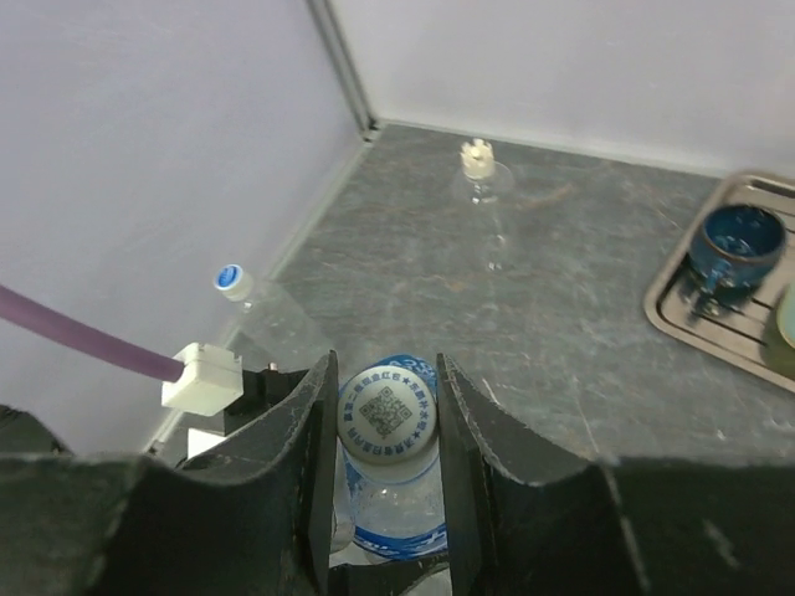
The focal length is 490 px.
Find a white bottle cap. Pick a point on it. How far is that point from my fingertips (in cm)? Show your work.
Where the fingertips would meet: at (388, 367), depth ≈ 14.9 cm
White bottle cap: at (388, 404), depth ≈ 13.3 cm
Ahead = object depth − fingertip depth = 13.3 − 14.9 = -1.6 cm
Right of the fingertips ≈ 0.0 cm
Down from the fingertips ≈ 0.8 cm
Total distance = √(ahead² + right² + down²) = √((-1.6)² + 0.0² + 0.8²) = 1.8 cm
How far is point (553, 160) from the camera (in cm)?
70.9
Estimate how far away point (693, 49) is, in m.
0.54
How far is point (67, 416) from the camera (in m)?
0.60
